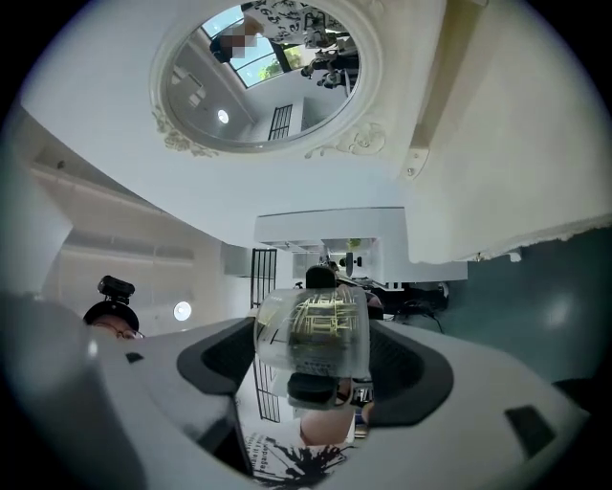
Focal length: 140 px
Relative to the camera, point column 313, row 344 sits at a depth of 3.3 inches.
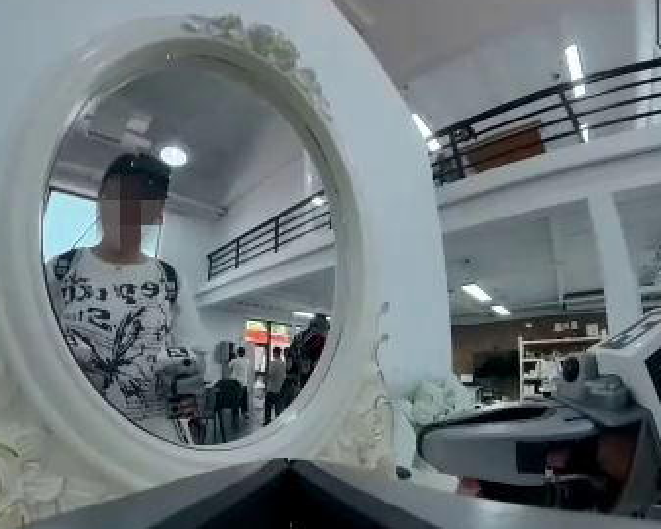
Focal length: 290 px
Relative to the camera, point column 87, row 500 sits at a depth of 5.9 inches.
